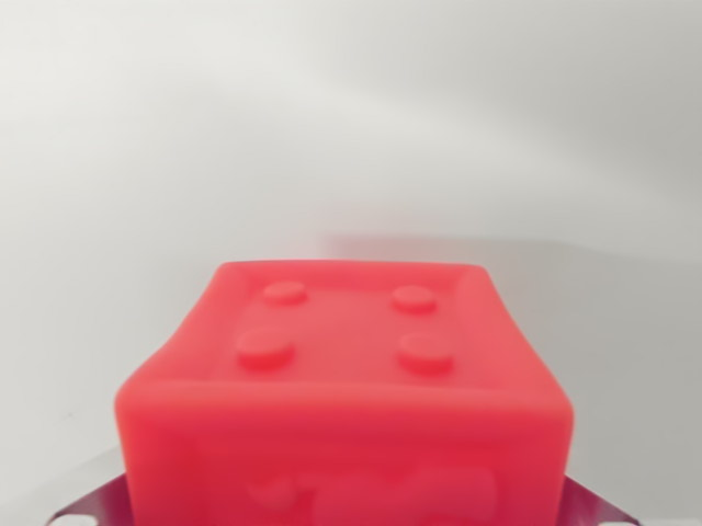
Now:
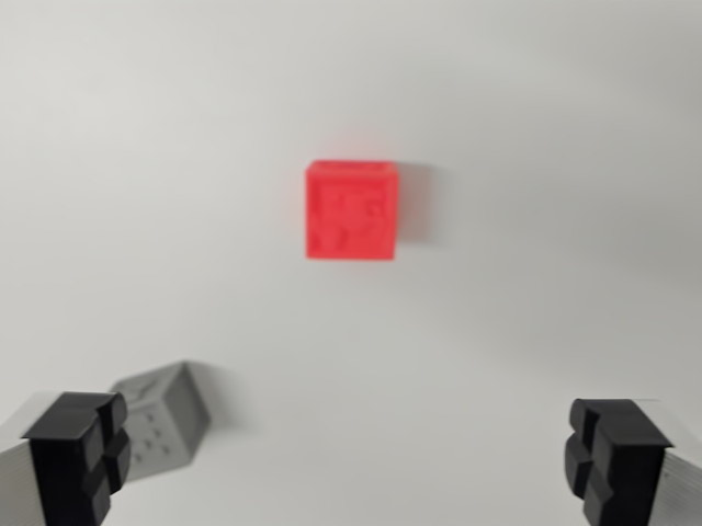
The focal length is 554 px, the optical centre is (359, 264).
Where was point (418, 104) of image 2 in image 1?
[535, 79]
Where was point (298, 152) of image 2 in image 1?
[211, 210]
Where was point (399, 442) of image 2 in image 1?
out of view
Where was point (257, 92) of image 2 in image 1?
[85, 48]
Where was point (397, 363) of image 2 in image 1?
out of view
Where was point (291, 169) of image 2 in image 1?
[193, 252]
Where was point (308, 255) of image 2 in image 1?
out of view
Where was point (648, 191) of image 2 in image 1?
out of view
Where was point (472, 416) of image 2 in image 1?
out of view
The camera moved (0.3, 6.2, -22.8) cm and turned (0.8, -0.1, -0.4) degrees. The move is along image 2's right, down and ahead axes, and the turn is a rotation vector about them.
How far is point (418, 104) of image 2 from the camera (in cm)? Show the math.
In image 1: (535, 79)
Lens distortion: small
Corrected for the turn = (535, 79) rotated by (-0.8, 0.1, 0.4) degrees = (537, 89)
Shift in x = 537 - 418 = 119 px
Pixels from centre = 537 - 359 = 178 px
Depth = (focal length × move right - pixels from centre × move ahead) / shift = (554 × 0.3 - 178 × (-22.8)) / 119 = (166.2 - (-4058.4)) / 119 = 4224.6 / 119 = 35.5 cm
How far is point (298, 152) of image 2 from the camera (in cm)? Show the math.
In image 1: (211, 210)
Lens distortion: small
Corrected for the turn = (211, 210) rotated by (-0.8, 0.1, 0.4) degrees = (213, 217)
Shift in x = 213 - 298 = -85 px
Pixels from centre = 213 - 359 = -146 px
Depth = (focal length × move right - pixels from centre × move ahead) / shift = (554 × 0.3 - (-146) × (-22.8)) / (-85) = (166.2 - 3328.8) / (-85) = -3162.6 / (-85) = 37.2 cm
